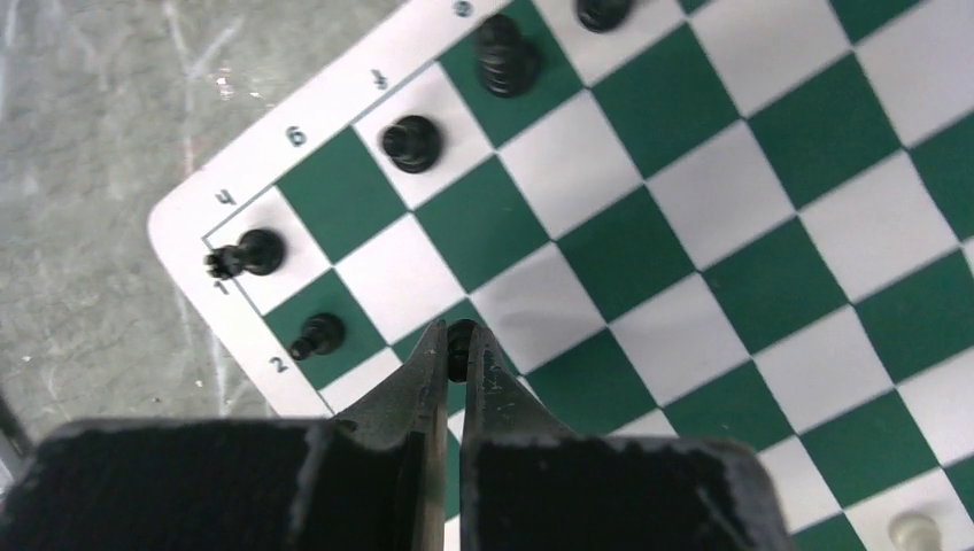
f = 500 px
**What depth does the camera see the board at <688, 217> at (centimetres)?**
Around 17.0 cm.

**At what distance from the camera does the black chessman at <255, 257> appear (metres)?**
Around 0.177 m.

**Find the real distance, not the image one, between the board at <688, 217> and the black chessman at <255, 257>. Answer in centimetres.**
Around 15.3 cm.

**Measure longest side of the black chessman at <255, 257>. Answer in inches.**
Around 1.1 in.

